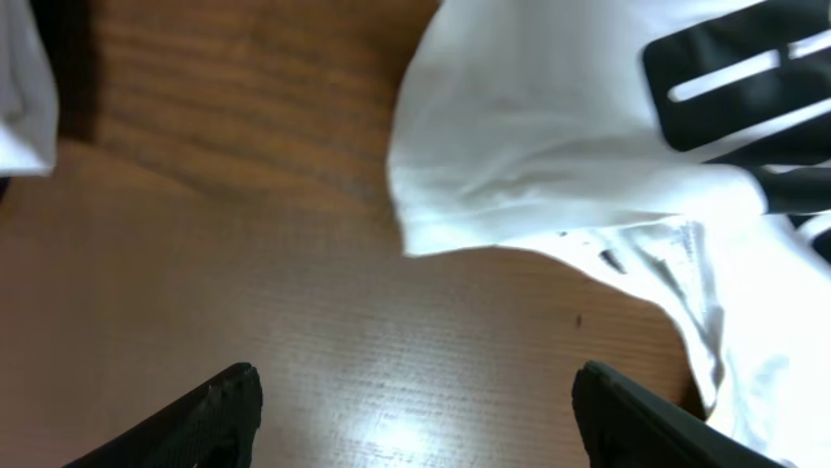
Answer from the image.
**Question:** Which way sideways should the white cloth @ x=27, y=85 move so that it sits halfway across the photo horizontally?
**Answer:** right

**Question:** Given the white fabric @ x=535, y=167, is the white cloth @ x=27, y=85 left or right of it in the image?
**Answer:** left

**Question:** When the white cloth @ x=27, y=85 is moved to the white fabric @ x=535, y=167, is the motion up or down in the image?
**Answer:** down

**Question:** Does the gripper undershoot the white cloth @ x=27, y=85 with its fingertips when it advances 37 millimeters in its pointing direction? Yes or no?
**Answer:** yes

